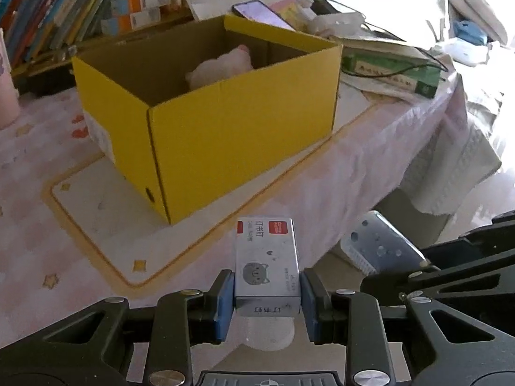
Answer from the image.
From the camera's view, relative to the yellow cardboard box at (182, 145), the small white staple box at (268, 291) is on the right.
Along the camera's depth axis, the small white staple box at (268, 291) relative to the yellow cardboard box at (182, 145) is closer.
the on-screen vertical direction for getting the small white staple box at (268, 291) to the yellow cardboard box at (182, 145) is up
